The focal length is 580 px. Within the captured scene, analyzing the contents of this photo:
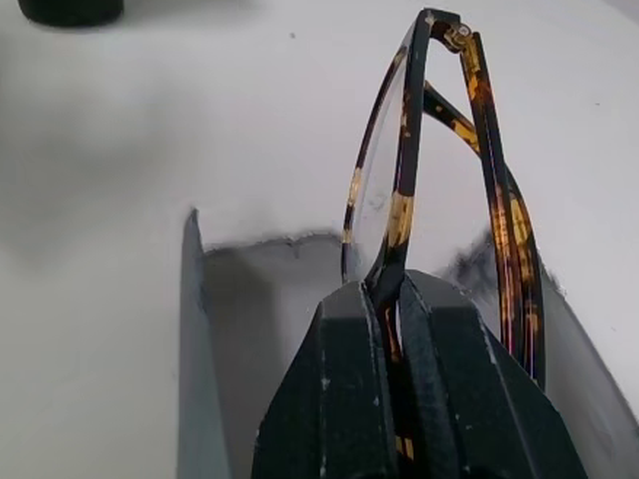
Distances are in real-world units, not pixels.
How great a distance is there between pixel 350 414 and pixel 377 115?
0.257ft

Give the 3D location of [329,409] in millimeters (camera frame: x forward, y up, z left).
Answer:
(62, -19, -1)

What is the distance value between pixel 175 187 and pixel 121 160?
30 millimetres

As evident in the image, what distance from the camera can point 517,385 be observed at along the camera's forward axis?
65 mm

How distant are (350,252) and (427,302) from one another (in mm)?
53

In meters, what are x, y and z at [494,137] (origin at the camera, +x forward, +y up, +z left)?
(0.099, 0.017, -0.030)

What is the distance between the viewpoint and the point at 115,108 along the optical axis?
0.28 metres

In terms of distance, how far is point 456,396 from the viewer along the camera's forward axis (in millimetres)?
63

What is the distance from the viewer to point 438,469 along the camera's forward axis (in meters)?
0.06

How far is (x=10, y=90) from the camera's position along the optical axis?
0.921ft

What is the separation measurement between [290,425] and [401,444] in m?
0.02

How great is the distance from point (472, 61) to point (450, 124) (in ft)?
0.06

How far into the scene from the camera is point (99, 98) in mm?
284

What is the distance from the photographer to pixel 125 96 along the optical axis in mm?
288

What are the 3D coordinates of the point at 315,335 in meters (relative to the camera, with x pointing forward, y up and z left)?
(0.076, -0.013, 0.001)

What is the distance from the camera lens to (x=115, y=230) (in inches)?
8.32

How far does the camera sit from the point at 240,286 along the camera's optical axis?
7.54 inches

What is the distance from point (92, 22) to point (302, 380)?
0.33 meters
